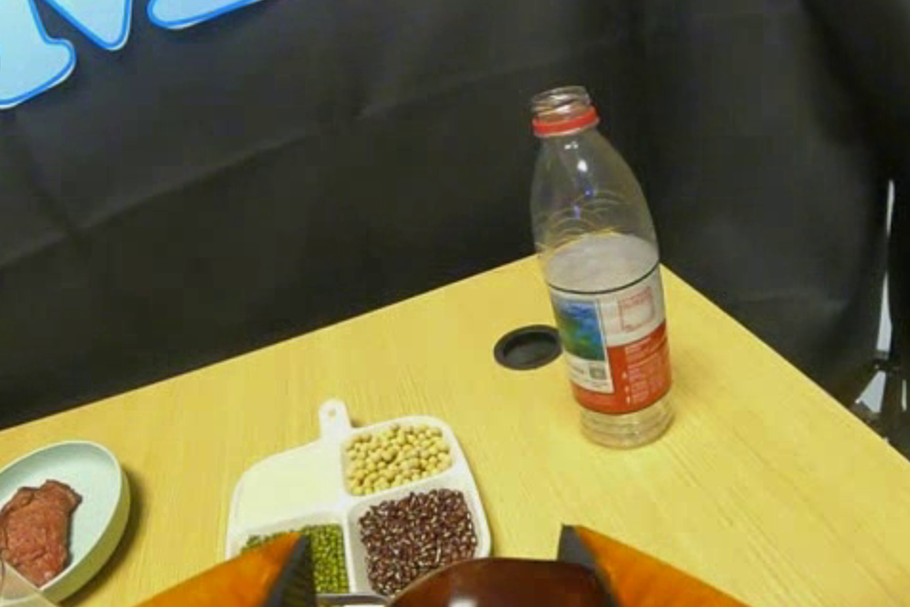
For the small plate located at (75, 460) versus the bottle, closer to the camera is the bottle.
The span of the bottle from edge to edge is 2 in.
